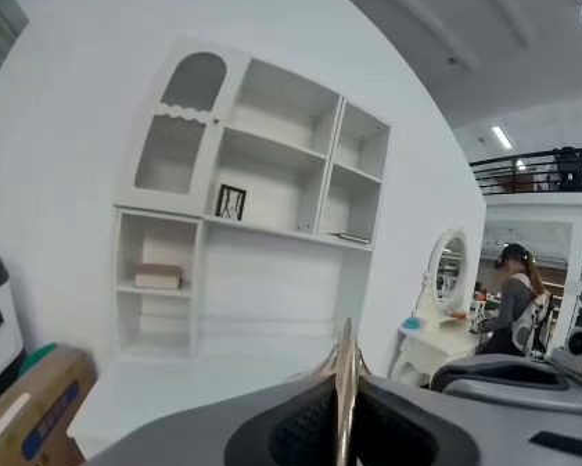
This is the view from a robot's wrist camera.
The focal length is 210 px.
1. depth of the surface at (457,343)
95.1 centimetres
2. depth of the lamp seen at (348,376)
8.2 centimetres
3. depth of the surface at (334,214)
106.0 centimetres
4. depth of the person seen at (517,305)
82.6 centimetres
5. depth of the surface at (269,285)
98.1 centimetres
6. depth of the surface at (442,255)
140.5 centimetres
7. Estimate the camera's range to the surface at (301,226).
92.6 centimetres
8. What is the depth value of the surface at (475,221)?
155.5 centimetres
